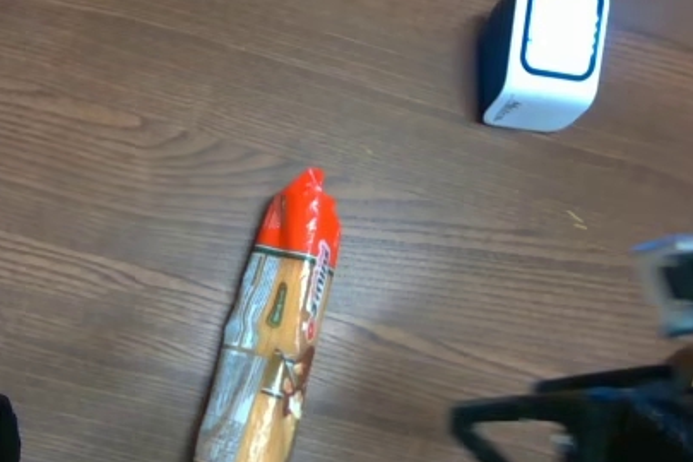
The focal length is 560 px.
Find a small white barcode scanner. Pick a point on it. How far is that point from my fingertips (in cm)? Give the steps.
Where the fingertips would meet: at (297, 427), depth: about 9.5 cm
Small white barcode scanner: at (541, 43), depth: about 47.6 cm
Ahead = object depth - fingertip depth = 47.6 - 9.5 = 38.1 cm
Right of the fingertips: about 20.7 cm
Down from the fingertips: about -19.5 cm
Total distance = sqrt(ahead^2 + right^2 + down^2) = sqrt(38.1^2 + 20.7^2 + (-19.5)^2) = 47.5 cm
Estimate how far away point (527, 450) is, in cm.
46.5
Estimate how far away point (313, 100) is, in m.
0.501
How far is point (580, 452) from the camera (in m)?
0.197
